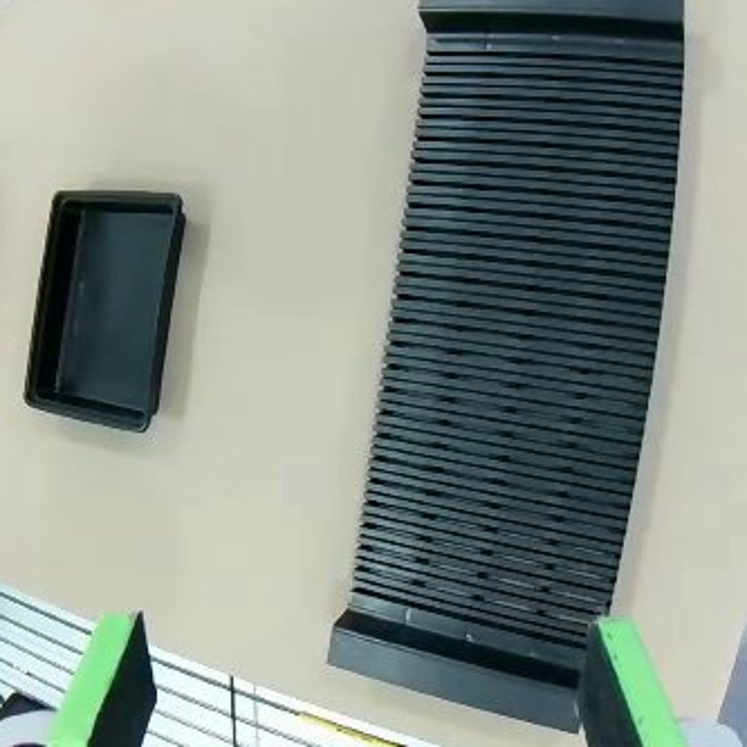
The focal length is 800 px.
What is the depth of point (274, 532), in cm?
60.7
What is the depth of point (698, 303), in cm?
47.9
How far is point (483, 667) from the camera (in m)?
0.495
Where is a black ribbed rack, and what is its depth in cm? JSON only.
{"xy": [526, 312], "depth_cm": 50.6}
